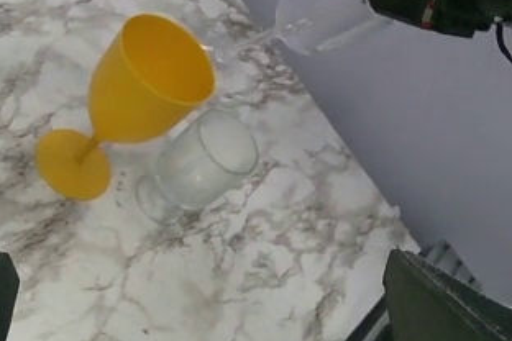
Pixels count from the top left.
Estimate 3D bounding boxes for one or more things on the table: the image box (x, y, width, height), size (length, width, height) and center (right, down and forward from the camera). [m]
yellow plastic goblet: [34, 15, 181, 185], [0.083, 0.081, 0.165], [-0.118, -0.045, 0.535] m

